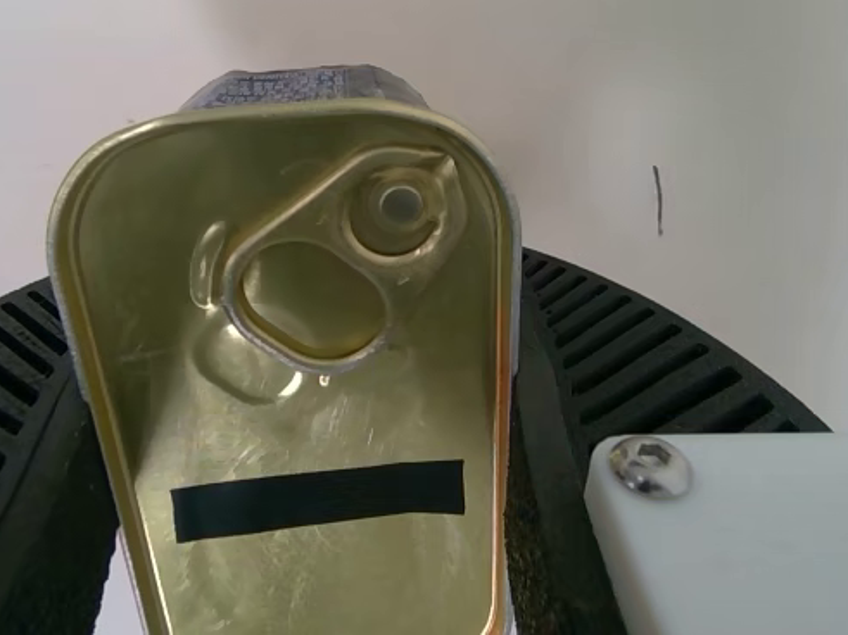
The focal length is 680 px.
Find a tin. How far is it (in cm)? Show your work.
Position in the image: (380, 411)
Edges: (75, 366), (510, 366)
Size in pixels = 510 - 75 = 435 px
Real size ~ 5.3 cm
Distance from the camera = focal length * real size / size in pixels = 680 * 5.3 / 435 = 8.3 cm
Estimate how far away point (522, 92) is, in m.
0.187
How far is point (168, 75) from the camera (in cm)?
17.8
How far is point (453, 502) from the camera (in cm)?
9.0
